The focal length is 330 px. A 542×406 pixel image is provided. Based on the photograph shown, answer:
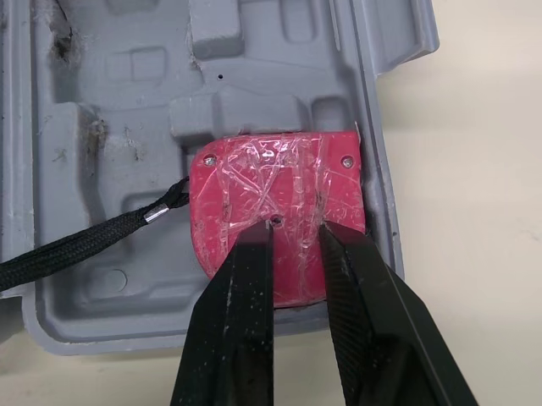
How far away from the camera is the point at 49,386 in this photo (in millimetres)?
121

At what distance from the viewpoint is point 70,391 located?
0.121 meters

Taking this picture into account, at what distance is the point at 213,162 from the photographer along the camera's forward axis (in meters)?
0.107

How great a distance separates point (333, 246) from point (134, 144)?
82 mm

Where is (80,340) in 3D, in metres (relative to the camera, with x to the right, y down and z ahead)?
(-0.060, 0.042, 0.103)

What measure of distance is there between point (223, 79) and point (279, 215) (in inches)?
2.26

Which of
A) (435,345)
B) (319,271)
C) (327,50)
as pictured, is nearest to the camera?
(435,345)

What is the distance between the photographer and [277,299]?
97mm

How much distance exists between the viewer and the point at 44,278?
0.107 metres

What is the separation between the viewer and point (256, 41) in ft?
0.409

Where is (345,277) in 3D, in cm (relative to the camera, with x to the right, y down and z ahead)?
(1.6, 1.6, 7.3)

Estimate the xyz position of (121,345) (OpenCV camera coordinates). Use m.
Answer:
(-0.047, 0.043, 0.102)

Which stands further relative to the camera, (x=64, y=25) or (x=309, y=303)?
(x=64, y=25)

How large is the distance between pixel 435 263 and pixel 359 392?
0.075 meters

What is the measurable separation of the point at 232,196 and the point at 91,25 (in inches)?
3.69

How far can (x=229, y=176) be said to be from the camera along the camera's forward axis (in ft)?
0.347

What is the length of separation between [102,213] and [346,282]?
0.295ft

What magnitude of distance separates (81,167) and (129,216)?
0.024 metres

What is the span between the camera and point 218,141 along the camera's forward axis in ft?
0.358

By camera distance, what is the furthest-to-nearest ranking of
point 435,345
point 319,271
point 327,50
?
point 327,50
point 319,271
point 435,345

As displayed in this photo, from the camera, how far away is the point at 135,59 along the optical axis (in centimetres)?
12.8

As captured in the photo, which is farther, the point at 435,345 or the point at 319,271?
the point at 319,271

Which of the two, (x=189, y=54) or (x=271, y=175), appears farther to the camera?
(x=189, y=54)
